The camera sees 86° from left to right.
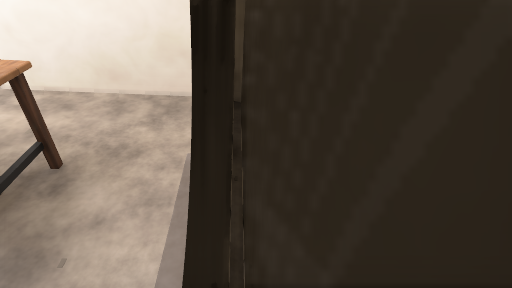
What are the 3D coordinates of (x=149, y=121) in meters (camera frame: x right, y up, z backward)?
(-0.949, 0.200, -2.442)

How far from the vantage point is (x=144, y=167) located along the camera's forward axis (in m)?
1.949

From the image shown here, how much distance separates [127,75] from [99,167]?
1186 mm

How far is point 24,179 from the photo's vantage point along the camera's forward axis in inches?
69.93

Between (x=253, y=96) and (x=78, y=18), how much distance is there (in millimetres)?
2233

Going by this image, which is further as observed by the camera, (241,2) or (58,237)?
(241,2)

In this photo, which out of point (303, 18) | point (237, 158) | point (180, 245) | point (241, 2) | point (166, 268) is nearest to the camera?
point (303, 18)

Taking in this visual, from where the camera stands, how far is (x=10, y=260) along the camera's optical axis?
1.340m

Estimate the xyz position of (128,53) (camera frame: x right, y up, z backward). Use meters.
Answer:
(-1.211, 0.859, -2.603)

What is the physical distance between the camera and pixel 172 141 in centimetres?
222.4

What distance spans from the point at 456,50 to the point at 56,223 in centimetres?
191.6

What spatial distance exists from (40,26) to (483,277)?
3.249 meters

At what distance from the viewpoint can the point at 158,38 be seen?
2.538 m

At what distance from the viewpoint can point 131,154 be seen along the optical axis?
2.055 m

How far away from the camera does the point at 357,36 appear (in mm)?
174

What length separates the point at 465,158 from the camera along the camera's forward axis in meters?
0.091

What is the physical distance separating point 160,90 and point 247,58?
1.496 meters

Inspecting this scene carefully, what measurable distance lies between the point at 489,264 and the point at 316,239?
17.2 cm

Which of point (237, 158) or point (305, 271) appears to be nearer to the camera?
point (305, 271)

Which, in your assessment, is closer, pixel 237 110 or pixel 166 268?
pixel 166 268

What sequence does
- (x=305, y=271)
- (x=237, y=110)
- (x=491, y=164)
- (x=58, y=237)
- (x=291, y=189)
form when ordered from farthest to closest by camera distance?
(x=237, y=110)
(x=58, y=237)
(x=291, y=189)
(x=305, y=271)
(x=491, y=164)

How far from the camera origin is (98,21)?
7.963 feet

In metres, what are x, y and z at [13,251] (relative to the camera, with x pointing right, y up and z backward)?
(-1.219, -0.541, -1.378)
